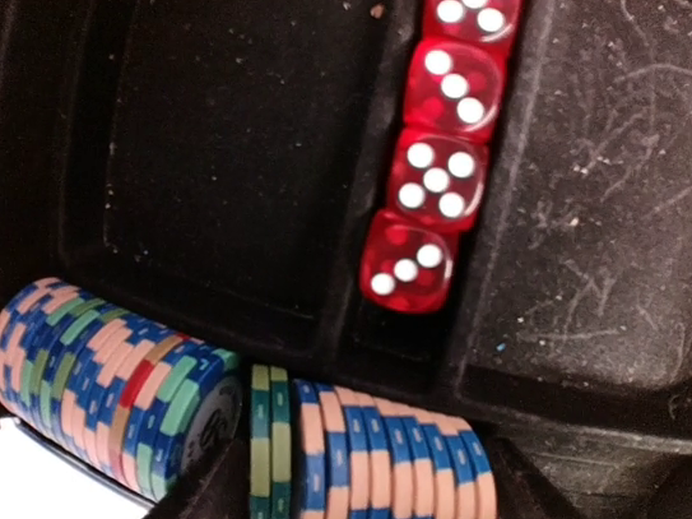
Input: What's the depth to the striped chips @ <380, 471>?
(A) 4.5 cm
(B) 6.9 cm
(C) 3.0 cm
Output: B
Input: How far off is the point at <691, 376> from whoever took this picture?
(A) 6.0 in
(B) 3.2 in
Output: B
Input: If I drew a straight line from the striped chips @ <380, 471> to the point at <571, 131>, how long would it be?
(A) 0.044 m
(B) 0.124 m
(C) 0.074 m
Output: C
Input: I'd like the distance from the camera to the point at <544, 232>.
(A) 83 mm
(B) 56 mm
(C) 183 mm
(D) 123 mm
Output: A
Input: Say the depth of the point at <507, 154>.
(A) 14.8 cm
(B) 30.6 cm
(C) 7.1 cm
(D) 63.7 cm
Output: C
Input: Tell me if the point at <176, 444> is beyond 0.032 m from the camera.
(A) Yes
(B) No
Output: A
